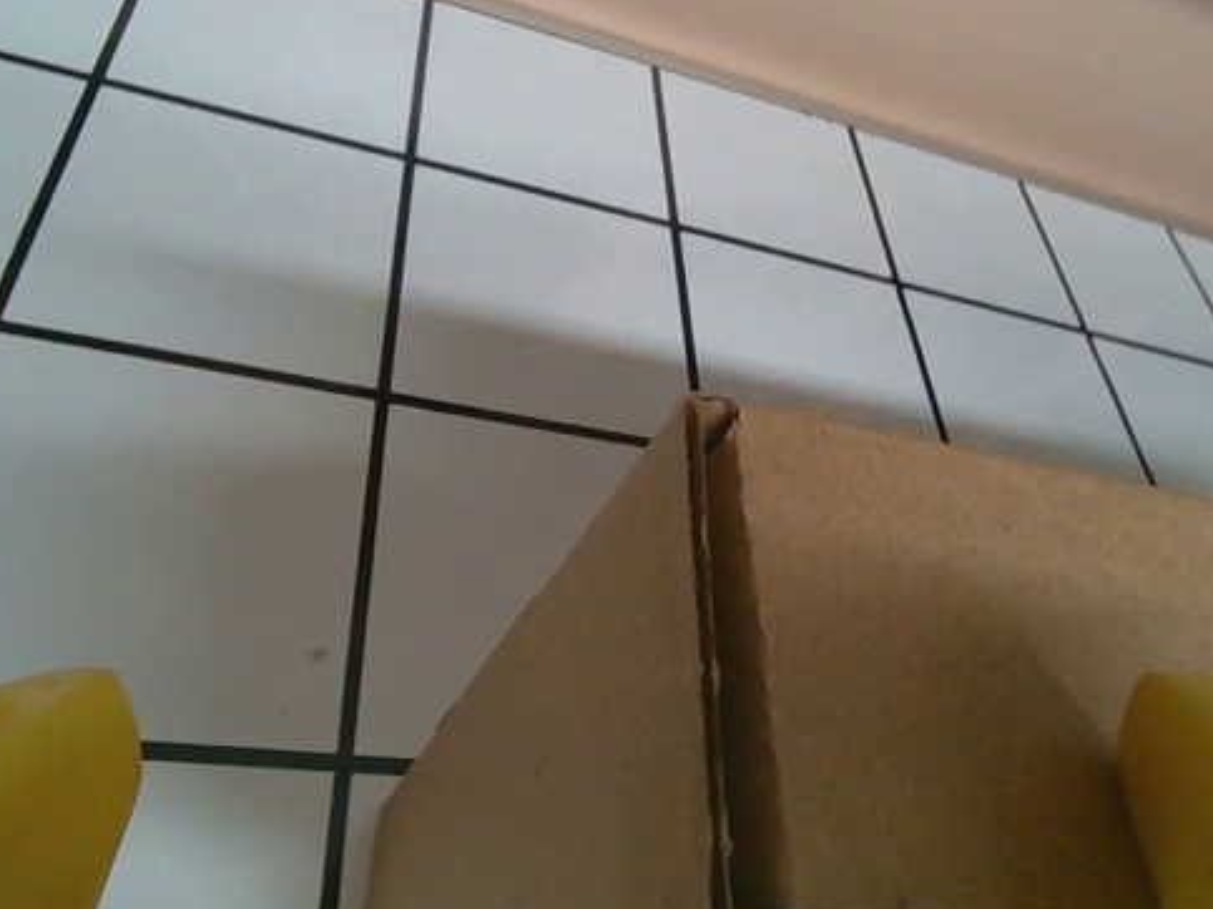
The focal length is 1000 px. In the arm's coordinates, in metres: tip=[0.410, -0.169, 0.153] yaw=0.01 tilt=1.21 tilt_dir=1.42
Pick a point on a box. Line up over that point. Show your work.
Box: at (819, 681)
Spot straight below the gripper: (425, 899)
Offset right in the image ≈ 0.014 m
Offset up in the image ≈ 0.001 m
Image right, in the arm's axes = (cos(yaw), sin(yaw)) = (cos(0.01), sin(0.01)) = (1.000, 0.010)
Image up, in the arm's axes = (-sin(yaw), cos(yaw)) = (-0.010, 1.000)
Move = offset right · image right + offset up · image up = 0.014 · (1.000, 0.010) + 0.001 · (-0.010, 1.000) = (0.014, 0.001) m
Target = tip + move = (0.410, -0.169) + (0.014, 0.001) = (0.424, -0.168) m
Length of the move = √(0.014² + 0.001²) = 0.014 m
Lined up before the move (within 0.02 m)? 0.014 < 0.02, so yes
